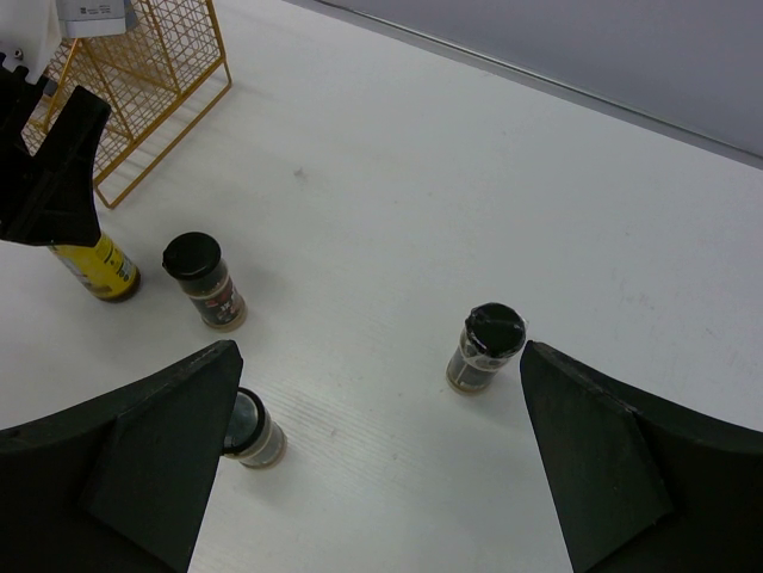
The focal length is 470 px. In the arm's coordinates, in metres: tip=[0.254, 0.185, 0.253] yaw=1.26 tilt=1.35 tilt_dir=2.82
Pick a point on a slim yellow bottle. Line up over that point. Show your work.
Slim yellow bottle: at (101, 267)
Going straight down, the gripper lands at: (369, 462)
Offset right in the picture ≈ -0.223 m
Offset up in the picture ≈ 0.143 m
Picture right, in the arm's axes = (cos(yaw), sin(yaw)) = (cos(1.26), sin(1.26)) = (0.306, 0.952)
Picture up, in the arm's axes = (-sin(yaw), cos(yaw)) = (-0.952, 0.306)
Move = offset right × picture right + offset up × picture up = -0.223 × (0.306, 0.952) + 0.143 × (-0.952, 0.306) = (-0.204, -0.169) m
New position = tip + move = (0.254, 0.185) + (-0.204, -0.169) = (0.050, 0.016) m
Distance to move = √((-0.204)² + (-0.169)²) = 0.265 m
Lined up before moving (within 0.02 m)? 0.265 ≥ 0.02, so no
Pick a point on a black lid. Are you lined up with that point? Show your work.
Black lid: at (192, 256)
Going straight down, the gripper lands at: (369, 462)
Offset right in the picture ≈ -0.130 m
Offset up in the picture ≈ 0.125 m
Picture right, in the arm's axes = (cos(yaw), sin(yaw)) = (cos(1.26), sin(1.26)) = (0.306, 0.952)
Picture up, in the arm's axes = (-sin(yaw), cos(yaw)) = (-0.952, 0.306)
Move = offset right × picture right + offset up × picture up = -0.130 × (0.306, 0.952) + 0.125 × (-0.952, 0.306) = (-0.159, -0.086) m
New position = tip + move = (0.254, 0.185) + (-0.159, -0.086) = (0.095, 0.099) m
Distance to move = √((-0.159)² + (-0.086)²) = 0.181 m
Lined up (within 0.02 m)? 0.181 ≥ 0.02, so no
